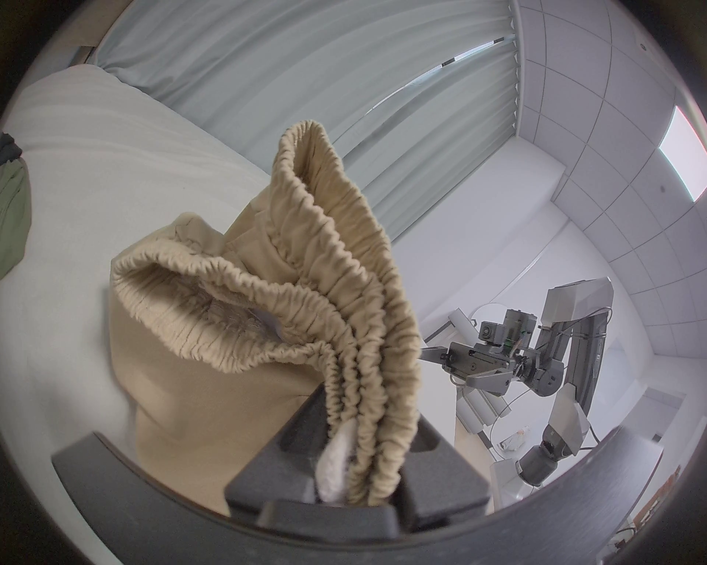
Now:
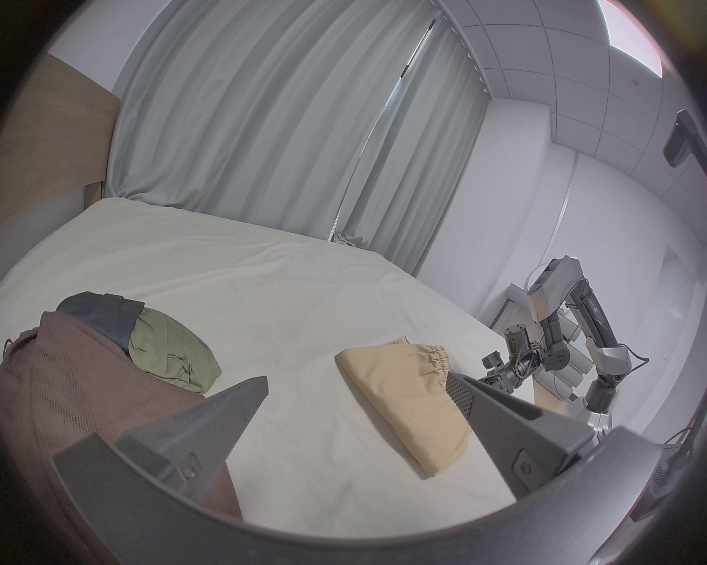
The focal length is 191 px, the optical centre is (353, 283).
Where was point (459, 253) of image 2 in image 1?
[420, 260]
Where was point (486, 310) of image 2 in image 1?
[425, 324]
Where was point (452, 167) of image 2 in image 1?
[448, 176]
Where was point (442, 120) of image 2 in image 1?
[461, 126]
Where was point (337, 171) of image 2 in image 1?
[330, 119]
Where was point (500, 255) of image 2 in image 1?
[459, 278]
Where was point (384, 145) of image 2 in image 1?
[393, 118]
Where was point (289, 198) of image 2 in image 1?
[266, 124]
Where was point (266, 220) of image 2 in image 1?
[230, 139]
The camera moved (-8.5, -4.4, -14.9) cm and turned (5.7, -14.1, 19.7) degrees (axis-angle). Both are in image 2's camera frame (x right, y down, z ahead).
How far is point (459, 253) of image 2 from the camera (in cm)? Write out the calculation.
Match in image 1: (420, 260)
Lens distortion: too large to triangulate
Depth by eye ≈ 203.8 cm
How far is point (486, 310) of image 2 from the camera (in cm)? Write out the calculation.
Match in image 1: (425, 324)
Lens distortion: too large to triangulate
Depth by eye ≈ 205.9 cm
